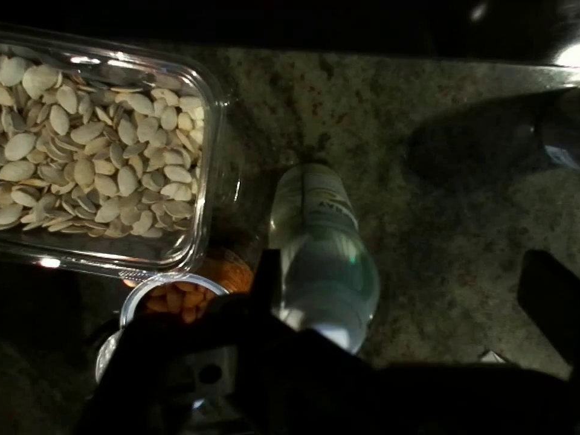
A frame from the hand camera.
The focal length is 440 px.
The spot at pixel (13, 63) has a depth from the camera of 27.2 cm.
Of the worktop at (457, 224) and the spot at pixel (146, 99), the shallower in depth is the spot at pixel (146, 99).
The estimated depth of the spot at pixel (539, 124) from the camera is 31.8 cm.
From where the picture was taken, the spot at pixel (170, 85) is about 29.5 cm away.
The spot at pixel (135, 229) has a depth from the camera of 30.4 cm.
